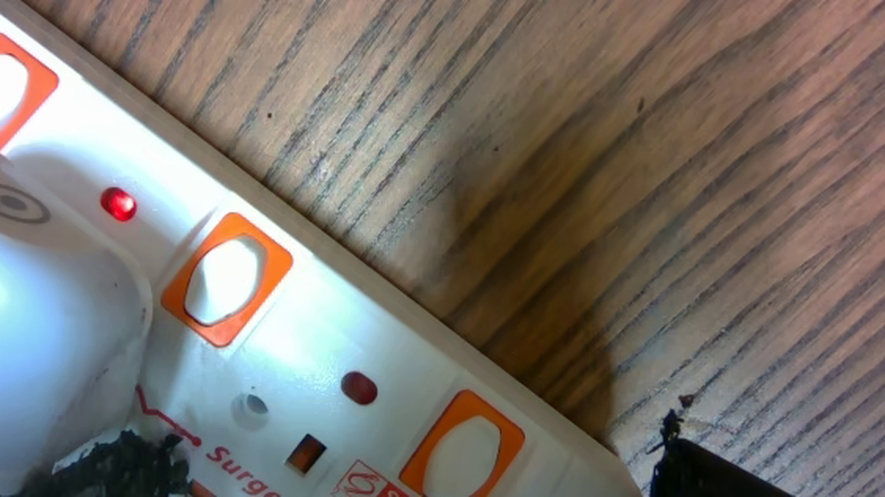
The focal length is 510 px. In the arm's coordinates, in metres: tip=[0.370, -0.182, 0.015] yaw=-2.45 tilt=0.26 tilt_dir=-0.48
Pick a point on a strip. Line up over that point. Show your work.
Strip: at (307, 378)
Spot straight below the gripper: (411, 468)
Gap right in the image ≈ -0.019 m
Gap up in the image ≈ 0.016 m
Image right, in the arm's axes = (cos(yaw), sin(yaw)) = (cos(-2.45), sin(-2.45)) = (-0.770, -0.638)
Image up, in the arm's axes = (-sin(yaw), cos(yaw)) = (0.638, -0.770)
Move = gap right * image right + gap up * image up = -0.019 * (-0.770, -0.638) + 0.016 * (0.638, -0.770) = (0.025, 0.000) m
New position = tip + move = (0.370, -0.182) + (0.025, 0.000) = (0.395, -0.182) m
Distance to move = sqrt(0.025^2 + 0.000^2) = 0.025 m
Lined up before the move (within 0.02 m)? 0.025 >= 0.02, so no
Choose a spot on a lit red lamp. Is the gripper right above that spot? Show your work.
Lit red lamp: at (117, 203)
Spot straight below the gripper: (411, 468)
Gap right in the image ≈ -0.055 m
Gap up in the image ≈ 0.048 m
Image right, in the arm's axes = (cos(yaw), sin(yaw)) = (cos(-2.45), sin(-2.45)) = (-0.770, -0.638)
Image up, in the arm's axes = (-sin(yaw), cos(yaw)) = (0.638, -0.770)
Move = gap right * image right + gap up * image up = -0.055 * (-0.770, -0.638) + 0.048 * (0.638, -0.770) = (0.073, -0.002) m
New position = tip + move = (0.370, -0.182) + (0.073, -0.002) = (0.443, -0.184) m
Distance to move = sqrt(0.073^2 + (-0.002)^2) = 0.073 m
Lined up (within 0.02 m)? 0.073 >= 0.02, so no
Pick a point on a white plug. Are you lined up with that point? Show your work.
White plug: at (8, 299)
Spot straight below the gripper: (411, 468)
Gap right in the image ≈ -0.048 m
Gap up in the image ≈ 0.037 m
Image right, in the arm's axes = (cos(yaw), sin(yaw)) = (cos(-2.45), sin(-2.45)) = (-0.770, -0.638)
Image up, in the arm's axes = (-sin(yaw), cos(yaw)) = (0.638, -0.770)
Move = gap right * image right + gap up * image up = -0.048 * (-0.770, -0.638) + 0.037 * (0.638, -0.770) = (0.061, 0.002) m
New position = tip + move = (0.370, -0.182) + (0.061, 0.002) = (0.431, -0.180) m
Distance to move = sqrt(0.061^2 + 0.002^2) = 0.061 m
Lined up (within 0.02 m)? 0.061 >= 0.02, so no
